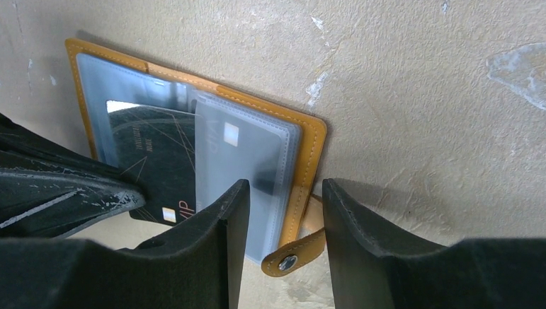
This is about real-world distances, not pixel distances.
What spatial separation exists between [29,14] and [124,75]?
0.295 feet

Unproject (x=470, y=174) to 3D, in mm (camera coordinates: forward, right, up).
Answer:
(119, 79, -8)

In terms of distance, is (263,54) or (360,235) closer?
(360,235)

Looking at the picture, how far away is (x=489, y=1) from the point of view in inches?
3.74

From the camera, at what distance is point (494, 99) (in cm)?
10.5

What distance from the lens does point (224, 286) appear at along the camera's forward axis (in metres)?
0.091

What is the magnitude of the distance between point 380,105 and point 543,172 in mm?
64

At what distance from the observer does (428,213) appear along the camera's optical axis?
0.133 m

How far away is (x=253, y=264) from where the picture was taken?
20.2cm

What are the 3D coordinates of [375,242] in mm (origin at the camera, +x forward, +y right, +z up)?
(73, 25, -21)

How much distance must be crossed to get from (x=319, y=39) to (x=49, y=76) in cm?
19.3

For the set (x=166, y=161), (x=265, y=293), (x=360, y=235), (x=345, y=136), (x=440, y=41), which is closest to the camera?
(x=360, y=235)

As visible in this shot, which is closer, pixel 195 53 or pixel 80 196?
pixel 195 53

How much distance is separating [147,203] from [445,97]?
0.175 metres

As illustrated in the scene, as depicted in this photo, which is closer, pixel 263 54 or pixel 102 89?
pixel 263 54

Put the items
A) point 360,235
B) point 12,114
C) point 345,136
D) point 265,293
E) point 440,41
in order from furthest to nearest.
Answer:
point 12,114 > point 265,293 > point 345,136 > point 440,41 > point 360,235

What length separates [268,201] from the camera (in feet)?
0.526

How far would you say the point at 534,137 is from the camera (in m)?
0.104

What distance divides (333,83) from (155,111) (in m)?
0.095

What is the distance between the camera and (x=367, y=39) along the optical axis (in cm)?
11.6

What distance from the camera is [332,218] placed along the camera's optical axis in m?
0.113

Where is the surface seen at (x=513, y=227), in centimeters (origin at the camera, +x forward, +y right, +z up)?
(11.9, 9.8, -3.0)

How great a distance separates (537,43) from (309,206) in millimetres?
113
